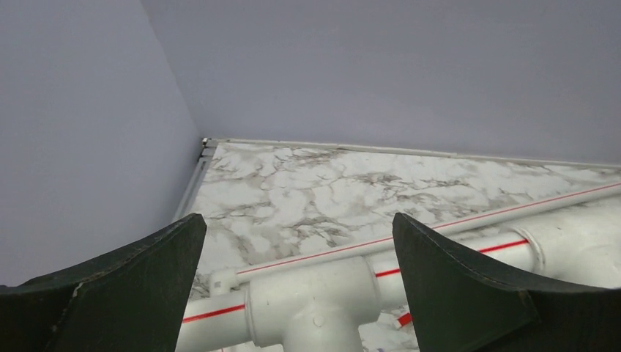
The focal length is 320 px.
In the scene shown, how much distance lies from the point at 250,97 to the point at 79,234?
401 mm

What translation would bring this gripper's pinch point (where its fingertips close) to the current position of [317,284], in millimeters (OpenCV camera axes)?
(9, 33, 7)

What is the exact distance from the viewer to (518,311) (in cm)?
6.1

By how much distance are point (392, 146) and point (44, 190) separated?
641mm

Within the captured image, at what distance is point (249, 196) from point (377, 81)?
0.349 meters

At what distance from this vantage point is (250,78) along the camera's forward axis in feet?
2.120

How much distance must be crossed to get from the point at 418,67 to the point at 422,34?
0.065m

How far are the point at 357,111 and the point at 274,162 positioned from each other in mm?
219

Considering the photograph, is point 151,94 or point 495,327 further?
point 151,94

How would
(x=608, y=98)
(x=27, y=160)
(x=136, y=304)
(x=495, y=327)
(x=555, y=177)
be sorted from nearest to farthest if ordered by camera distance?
(x=495, y=327) < (x=136, y=304) < (x=27, y=160) < (x=608, y=98) < (x=555, y=177)

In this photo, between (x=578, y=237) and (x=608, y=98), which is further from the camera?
(x=608, y=98)

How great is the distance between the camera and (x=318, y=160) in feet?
2.402

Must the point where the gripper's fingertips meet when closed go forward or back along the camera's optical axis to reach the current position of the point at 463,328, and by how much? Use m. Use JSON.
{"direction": "back", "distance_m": 0.066}

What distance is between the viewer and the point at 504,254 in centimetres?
16.5

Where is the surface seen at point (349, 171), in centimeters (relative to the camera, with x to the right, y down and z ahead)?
(8.0, -1.7, 70.6)

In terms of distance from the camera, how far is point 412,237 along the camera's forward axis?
123 millimetres

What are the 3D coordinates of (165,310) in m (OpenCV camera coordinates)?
(-0.050, 0.044, 0.107)

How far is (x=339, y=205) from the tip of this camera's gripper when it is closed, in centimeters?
50.8

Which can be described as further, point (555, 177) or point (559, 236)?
point (555, 177)

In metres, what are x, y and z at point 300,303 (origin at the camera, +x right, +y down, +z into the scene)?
(-0.006, 0.059, 0.152)

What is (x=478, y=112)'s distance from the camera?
0.639 meters

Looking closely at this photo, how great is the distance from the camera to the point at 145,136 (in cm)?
58.3

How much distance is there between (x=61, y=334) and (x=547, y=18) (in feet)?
2.117

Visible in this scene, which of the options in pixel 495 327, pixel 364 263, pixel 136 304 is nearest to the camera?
pixel 495 327

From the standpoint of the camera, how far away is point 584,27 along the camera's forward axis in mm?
483

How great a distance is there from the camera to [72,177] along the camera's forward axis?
431 mm

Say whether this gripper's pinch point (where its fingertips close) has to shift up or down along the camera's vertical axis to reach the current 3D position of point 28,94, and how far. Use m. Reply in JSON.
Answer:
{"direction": "up", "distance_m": 0.117}
